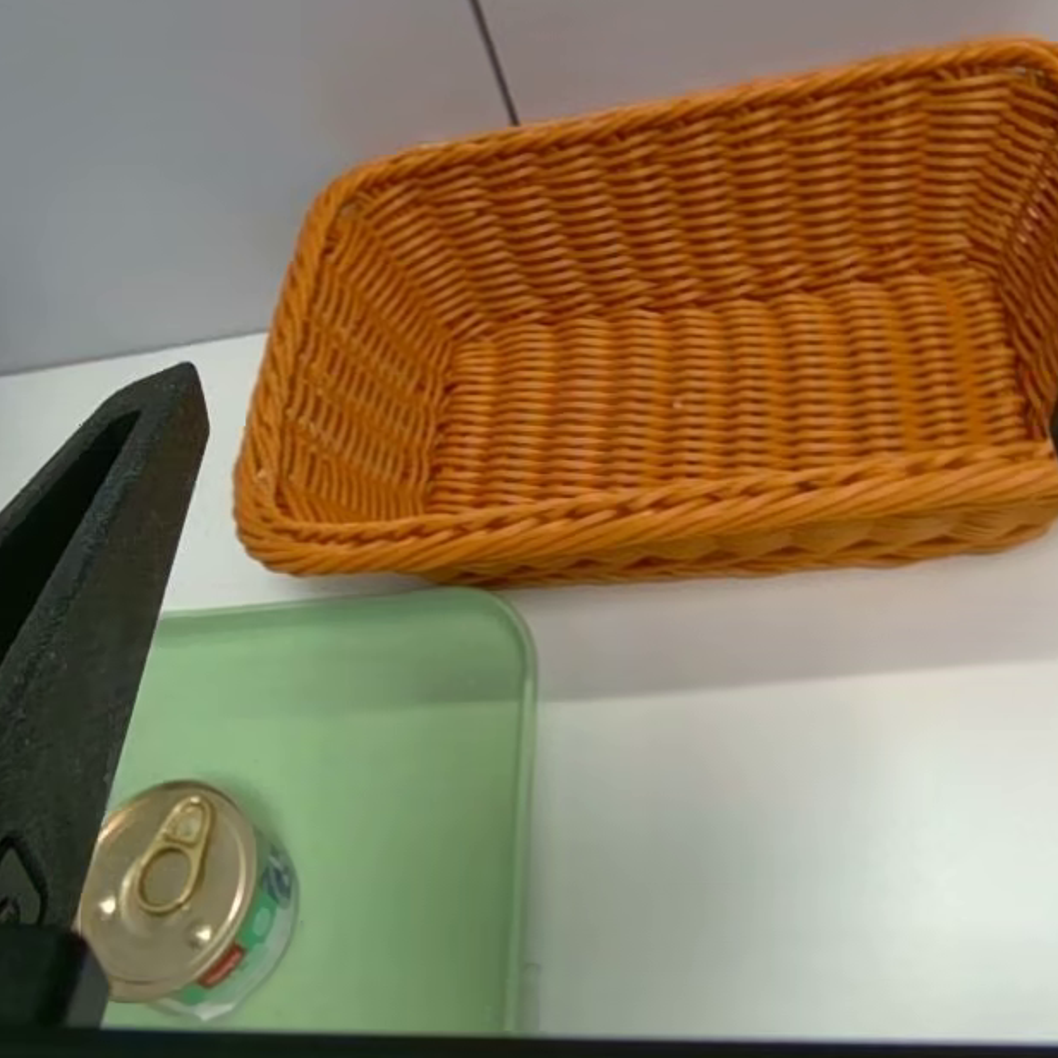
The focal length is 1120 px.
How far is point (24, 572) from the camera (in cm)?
8.9
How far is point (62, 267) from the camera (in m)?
0.53
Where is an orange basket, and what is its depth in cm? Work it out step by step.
Pixel: (684, 330)
Edge pixels: (671, 100), (757, 571)
Size in the image = √((757 - 671)² + (571 - 100)²) = 479 px
Physical size ≈ 18.2 cm
Depth = focal length · physical size / size in the image = 1120 · 18.2 / 479 = 42.6 cm
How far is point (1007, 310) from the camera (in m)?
0.42
